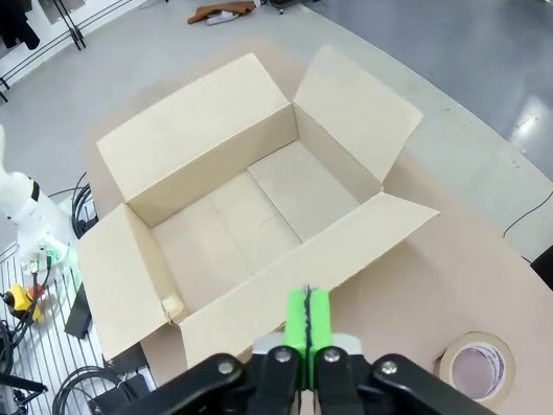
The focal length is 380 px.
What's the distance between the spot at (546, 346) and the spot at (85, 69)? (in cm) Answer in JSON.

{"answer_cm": 364.6}

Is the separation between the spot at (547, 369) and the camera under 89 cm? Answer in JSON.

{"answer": true}

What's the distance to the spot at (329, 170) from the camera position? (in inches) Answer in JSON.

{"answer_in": 26.9}

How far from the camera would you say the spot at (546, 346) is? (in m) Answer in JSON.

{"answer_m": 0.435}

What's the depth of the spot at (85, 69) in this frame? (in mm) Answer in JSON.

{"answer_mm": 2965}

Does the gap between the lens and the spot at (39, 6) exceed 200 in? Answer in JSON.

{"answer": false}

